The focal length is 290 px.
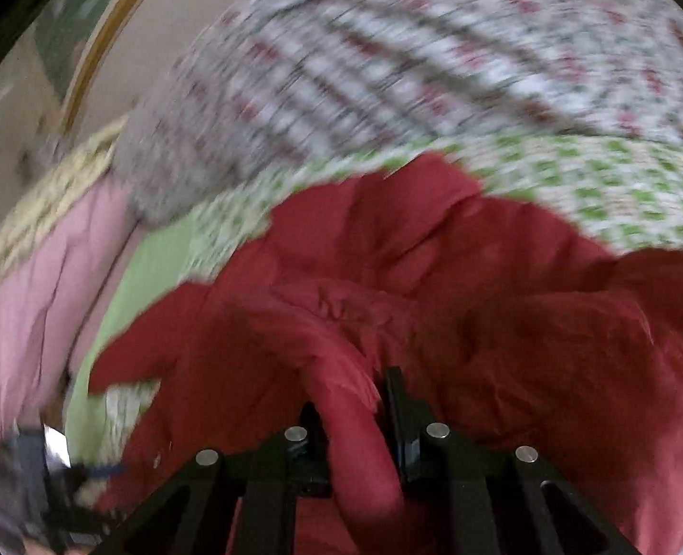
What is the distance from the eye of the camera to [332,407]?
0.083 m

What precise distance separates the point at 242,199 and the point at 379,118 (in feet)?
0.940

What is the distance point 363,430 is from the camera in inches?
3.01

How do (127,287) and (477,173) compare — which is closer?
(477,173)

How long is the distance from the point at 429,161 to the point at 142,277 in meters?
0.749

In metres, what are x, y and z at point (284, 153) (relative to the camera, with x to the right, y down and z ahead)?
(-0.094, -0.203, 0.445)

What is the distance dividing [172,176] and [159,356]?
0.414 m

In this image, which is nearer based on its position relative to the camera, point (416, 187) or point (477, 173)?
point (416, 187)

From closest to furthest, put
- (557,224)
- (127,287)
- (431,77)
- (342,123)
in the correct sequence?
(557,224) < (431,77) < (342,123) < (127,287)

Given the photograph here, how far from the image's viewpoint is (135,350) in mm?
365

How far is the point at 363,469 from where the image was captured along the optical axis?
0.066m

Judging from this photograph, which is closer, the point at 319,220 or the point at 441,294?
the point at 441,294

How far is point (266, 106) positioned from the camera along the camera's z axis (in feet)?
1.259

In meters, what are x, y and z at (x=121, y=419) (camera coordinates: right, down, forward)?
(-0.367, 0.219, 0.338)

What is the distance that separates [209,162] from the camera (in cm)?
49.7

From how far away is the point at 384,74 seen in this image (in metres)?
0.317

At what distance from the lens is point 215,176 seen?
1.712ft

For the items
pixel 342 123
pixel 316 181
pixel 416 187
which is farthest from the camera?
pixel 316 181

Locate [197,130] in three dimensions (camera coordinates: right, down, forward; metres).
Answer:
(-0.264, -0.271, 0.443)

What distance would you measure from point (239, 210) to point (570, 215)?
20.29 inches

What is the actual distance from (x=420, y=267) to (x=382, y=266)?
0.125 feet

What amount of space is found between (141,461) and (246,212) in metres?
0.434

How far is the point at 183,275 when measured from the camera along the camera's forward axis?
0.551m
